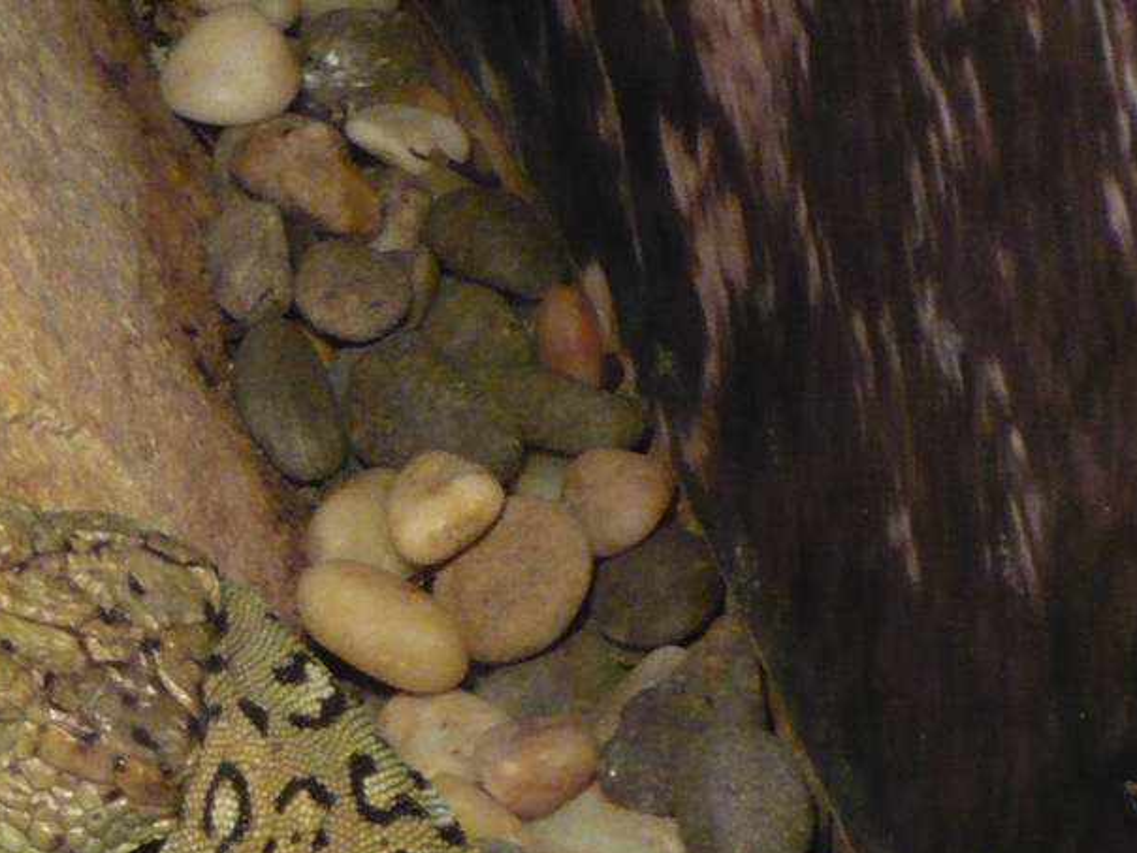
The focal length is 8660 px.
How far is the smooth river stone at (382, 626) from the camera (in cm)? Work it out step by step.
Endpoints: (297, 585), (468, 670)
True span ≈ 2.2 cm
Span in pixels = √((468 − 297)² + (670 − 585)²) = 191 px
Depth = focal length × true span ÷ span in pixels = 8660 × 2.2 ÷ 191 = 99.7 cm
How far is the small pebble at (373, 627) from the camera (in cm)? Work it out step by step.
Endpoints: (298, 584), (468, 671)
True span ≈ 2.2 cm
Span in pixels = √((468 − 298)² + (671 − 584)²) = 191 px
Depth = focal length × true span ÷ span in pixels = 8660 × 2.2 ÷ 191 = 99.7 cm
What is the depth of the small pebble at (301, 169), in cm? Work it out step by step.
Endpoints: (229, 137), (381, 225)
True span ≈ 1.9 cm
Span in pixels = √((381 − 229)² + (225 − 137)²) = 176 px
Depth = focal length × true span ÷ span in pixels = 8660 × 1.9 ÷ 176 = 93.5 cm
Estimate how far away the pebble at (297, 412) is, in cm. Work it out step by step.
Endpoints: (262, 321), (317, 486)
True span ≈ 1.9 cm
Span in pixels = √((317 − 262)² + (486 − 321)²) = 174 px
Depth = focal length × true span ÷ span in pixels = 8660 × 1.9 ÷ 174 = 94.6 cm
